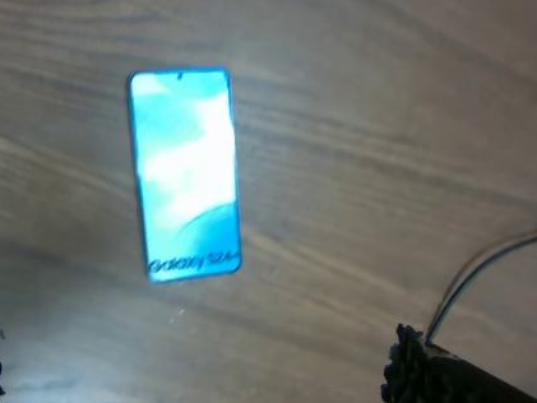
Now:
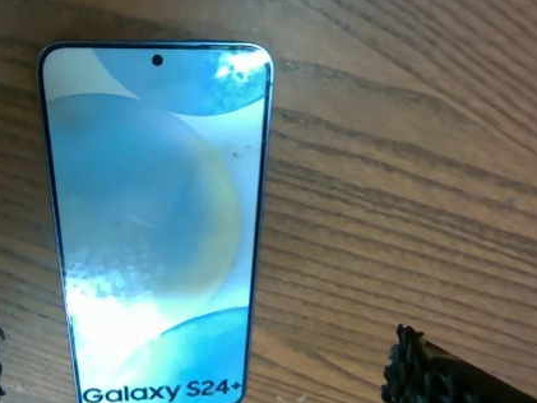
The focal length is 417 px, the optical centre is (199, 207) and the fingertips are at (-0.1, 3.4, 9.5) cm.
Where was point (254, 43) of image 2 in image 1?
[220, 67]
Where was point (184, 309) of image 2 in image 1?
[201, 205]
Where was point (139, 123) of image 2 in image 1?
[173, 105]
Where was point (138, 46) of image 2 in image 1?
[171, 71]
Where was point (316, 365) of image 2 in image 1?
[282, 248]
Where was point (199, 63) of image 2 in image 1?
[198, 77]
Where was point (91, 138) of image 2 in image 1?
[152, 114]
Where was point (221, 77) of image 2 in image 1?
[208, 82]
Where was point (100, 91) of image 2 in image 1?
[156, 92]
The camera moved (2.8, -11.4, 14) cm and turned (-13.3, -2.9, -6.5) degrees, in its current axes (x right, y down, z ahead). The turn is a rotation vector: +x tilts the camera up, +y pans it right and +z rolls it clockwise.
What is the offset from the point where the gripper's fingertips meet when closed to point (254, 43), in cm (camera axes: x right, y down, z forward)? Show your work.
Same point in image 1: (220, 67)
Lens distortion: small
Corrected for the turn = (220, 67) rotated by (13.3, 2.9, 6.5) degrees = (269, -48)
Disparity in y = -48 - 43 = -91 px
Pixels from centre = -48 - 207 = -255 px
Depth = (focal length × move down - pixels from centre × move ahead) / disparity = (417 × (-11.4) - (-255) × 14) / (-91) = (-4753.8 - (-3570)) / (-91) = -1183.8 / (-91) = 13.0 cm
Right of the camera = (x - centre x) × depth / focal length = (254 - 199) × 13.0 / 417 = 1.7 cm
Down from the camera = (y - centre y) × depth / focal length = (43 - 207) × 13.0 / 417 = -5.1 cm
Offset = (right, down, depth) - fingertips = (1.7, -5.1, 13.0) - (-0.1, 3.4, 9.5) = (1.8, -8.5, 3.5) cm
Between the fingers? no
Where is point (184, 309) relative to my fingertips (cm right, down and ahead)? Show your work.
Same point in image 1: (201, 205)
Lens distortion: small
Corrected for the turn = (201, 205) rotated by (13.3, 2.9, 6.5) degrees = (228, 108)
Disparity in y = 108 - 309 = -201 px
Pixels from centre = 108 - 207 = -99 px
Depth = (focal length × move down - pixels from centre × move ahead) / disparity = (417 × (-11.4) - (-99) × 14) / (-201) = (-4753.8 - (-1386)) / (-201) = -3367.8 / (-201) = 16.8 cm
Right of the camera = (x - centre x) × depth / focal length = (184 - 199) × 16.8 / 417 = -0.6 cm
Down from the camera = (y - centre y) × depth / focal length = (309 - 207) × 16.8 / 417 = 4.1 cm
Offset = (right, down, depth) - fingertips = (-0.6, 4.1, 16.8) - (-0.1, 3.4, 9.5) = (-0.5, 0.7, 7.3) cm
Between the fingers? no
